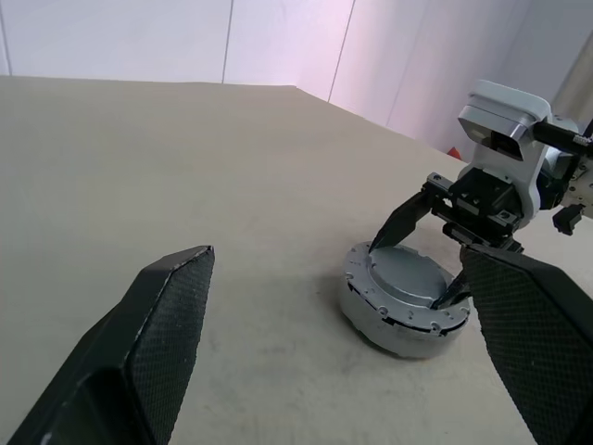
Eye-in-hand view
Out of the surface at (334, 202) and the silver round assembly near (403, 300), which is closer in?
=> the silver round assembly near (403, 300)
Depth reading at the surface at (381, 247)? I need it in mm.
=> Depth: 289 mm.
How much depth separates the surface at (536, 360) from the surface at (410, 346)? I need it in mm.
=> Something like 170 mm.
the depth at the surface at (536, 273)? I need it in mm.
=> About 74 mm from the camera.
